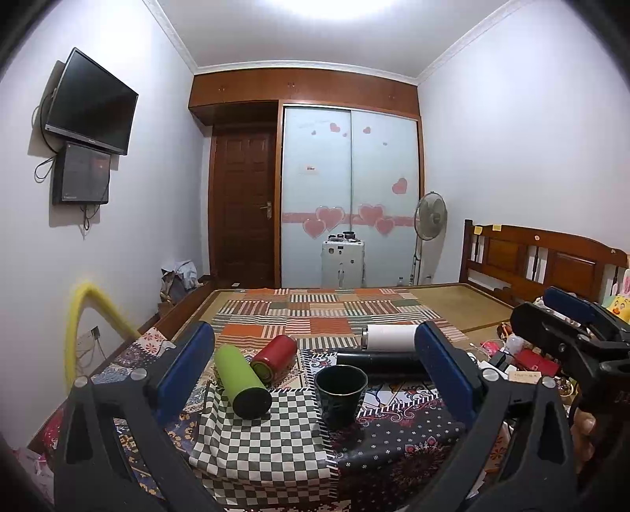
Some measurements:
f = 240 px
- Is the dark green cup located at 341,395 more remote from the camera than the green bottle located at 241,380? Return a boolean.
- False
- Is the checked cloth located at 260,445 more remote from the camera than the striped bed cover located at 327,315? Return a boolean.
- False
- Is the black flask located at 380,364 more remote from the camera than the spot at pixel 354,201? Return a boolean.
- False
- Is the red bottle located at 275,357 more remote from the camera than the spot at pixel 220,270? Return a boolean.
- False
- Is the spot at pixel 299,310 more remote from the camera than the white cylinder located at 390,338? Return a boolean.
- True
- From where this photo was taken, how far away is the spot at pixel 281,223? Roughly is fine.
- About 234 cm
